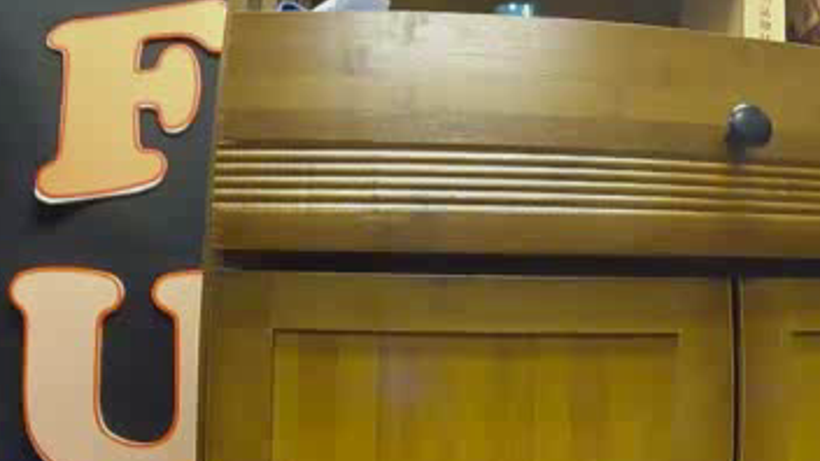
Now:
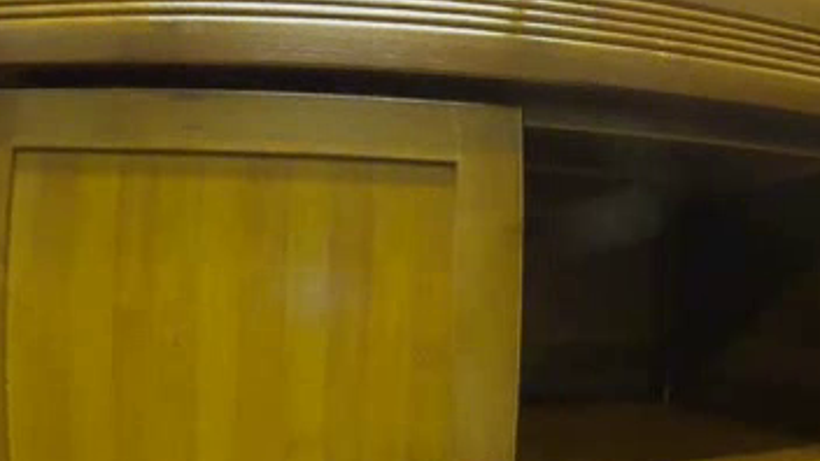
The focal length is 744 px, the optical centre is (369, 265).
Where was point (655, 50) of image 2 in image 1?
out of view
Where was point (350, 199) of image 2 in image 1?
[589, 371]
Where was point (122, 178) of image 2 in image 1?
[382, 357]
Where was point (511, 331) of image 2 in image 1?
out of view
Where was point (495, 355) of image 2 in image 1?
out of view
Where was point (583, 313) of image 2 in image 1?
hidden
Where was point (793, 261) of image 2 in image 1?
out of view
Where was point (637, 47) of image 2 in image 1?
out of view
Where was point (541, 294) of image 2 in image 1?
hidden
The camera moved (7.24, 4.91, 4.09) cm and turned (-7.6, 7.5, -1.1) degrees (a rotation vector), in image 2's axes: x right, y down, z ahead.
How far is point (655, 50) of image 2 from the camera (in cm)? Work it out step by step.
Match in image 1: out of view, so can't triangulate
Depth by eye ~ 35.8 cm
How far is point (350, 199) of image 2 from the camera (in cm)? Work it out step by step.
Match in image 1: (589, 371)
Lens distortion: too large to triangulate
Depth by eye ~ 35.0 cm
